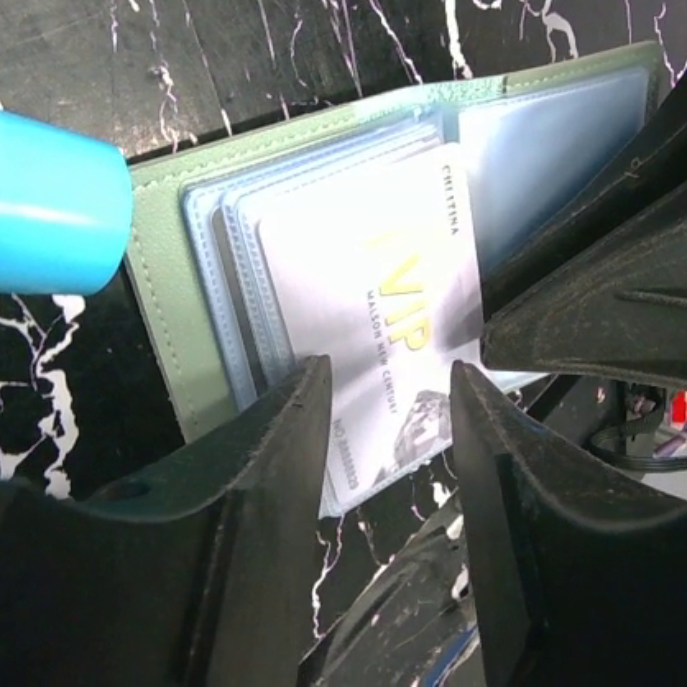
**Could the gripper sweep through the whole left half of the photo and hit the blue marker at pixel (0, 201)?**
Yes

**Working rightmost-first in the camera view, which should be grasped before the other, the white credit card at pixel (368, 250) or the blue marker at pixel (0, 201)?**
The white credit card

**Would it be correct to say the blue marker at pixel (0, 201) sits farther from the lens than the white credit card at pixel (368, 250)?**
No

